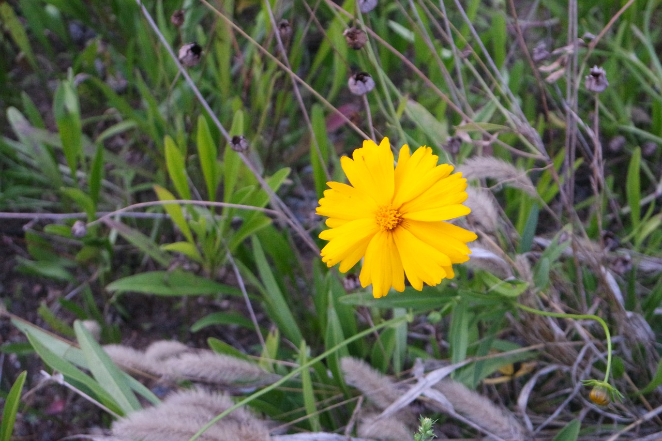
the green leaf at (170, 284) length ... 0.060 m
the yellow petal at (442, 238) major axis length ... 0.023 m
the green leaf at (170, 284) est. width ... 0.011 m
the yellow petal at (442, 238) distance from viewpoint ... 0.259 m
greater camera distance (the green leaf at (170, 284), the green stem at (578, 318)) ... the green leaf
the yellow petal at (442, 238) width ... 0.015 m
